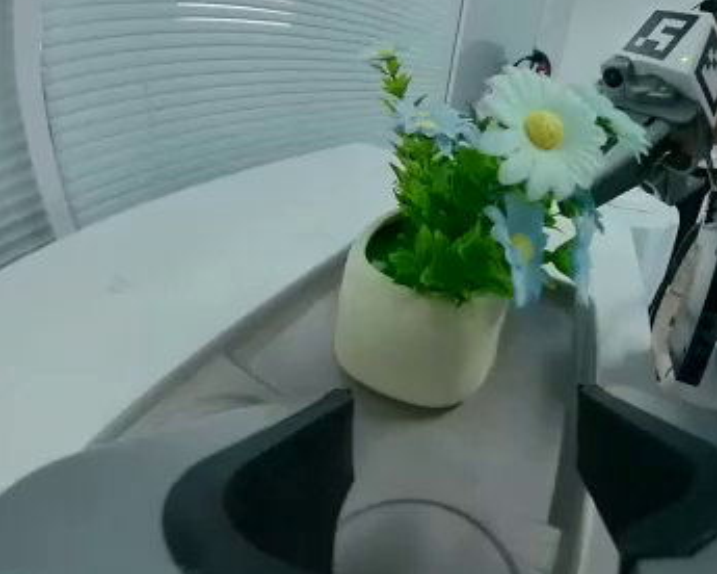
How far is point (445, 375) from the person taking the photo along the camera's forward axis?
15.9cm

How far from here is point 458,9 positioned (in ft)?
2.52

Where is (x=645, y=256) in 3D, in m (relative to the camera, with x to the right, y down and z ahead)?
(0.676, -0.050, 0.545)

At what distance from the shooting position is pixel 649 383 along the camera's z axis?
18.6cm

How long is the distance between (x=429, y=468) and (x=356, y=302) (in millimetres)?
94

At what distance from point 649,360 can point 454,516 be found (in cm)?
22.6

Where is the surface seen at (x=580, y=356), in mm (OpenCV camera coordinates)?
(156, 57, 190)

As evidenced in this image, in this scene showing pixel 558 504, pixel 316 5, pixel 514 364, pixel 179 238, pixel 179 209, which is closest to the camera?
pixel 558 504

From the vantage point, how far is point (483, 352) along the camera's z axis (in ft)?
0.53

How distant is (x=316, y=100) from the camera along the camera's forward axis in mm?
651

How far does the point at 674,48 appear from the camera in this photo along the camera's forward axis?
10.1 centimetres

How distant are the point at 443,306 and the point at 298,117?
650mm

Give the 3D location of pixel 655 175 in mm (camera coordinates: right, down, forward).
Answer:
(243, -89, 172)

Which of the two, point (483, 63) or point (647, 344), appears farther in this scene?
point (483, 63)

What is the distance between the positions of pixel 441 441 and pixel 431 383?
3.5 cm

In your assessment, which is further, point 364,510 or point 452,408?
point 452,408

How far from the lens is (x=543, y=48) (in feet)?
5.02

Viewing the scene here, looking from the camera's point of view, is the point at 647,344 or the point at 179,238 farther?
the point at 179,238

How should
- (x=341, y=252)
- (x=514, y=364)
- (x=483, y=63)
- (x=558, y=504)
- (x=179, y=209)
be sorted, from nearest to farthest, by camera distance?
(x=558, y=504)
(x=514, y=364)
(x=341, y=252)
(x=179, y=209)
(x=483, y=63)

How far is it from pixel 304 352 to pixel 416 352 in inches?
3.55

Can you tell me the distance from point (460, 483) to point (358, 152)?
60.5 centimetres

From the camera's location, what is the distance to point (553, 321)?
0.754ft

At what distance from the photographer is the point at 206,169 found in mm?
567
